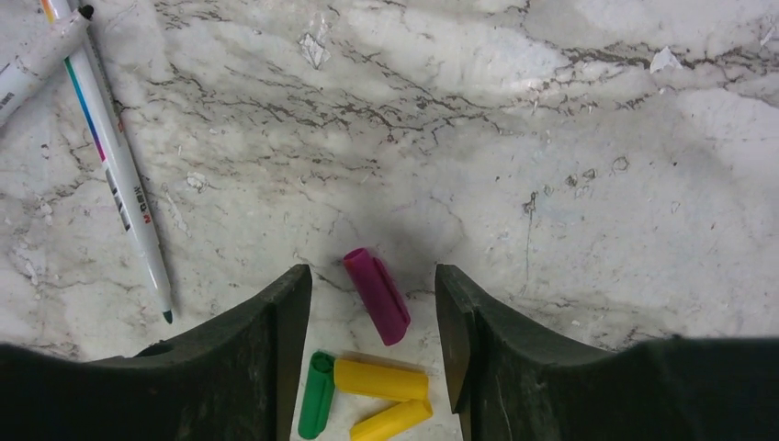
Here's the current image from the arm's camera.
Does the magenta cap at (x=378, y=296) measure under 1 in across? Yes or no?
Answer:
Yes.
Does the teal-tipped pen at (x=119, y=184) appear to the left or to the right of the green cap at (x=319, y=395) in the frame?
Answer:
Left.
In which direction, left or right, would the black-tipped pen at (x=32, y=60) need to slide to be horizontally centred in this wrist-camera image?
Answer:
Right.
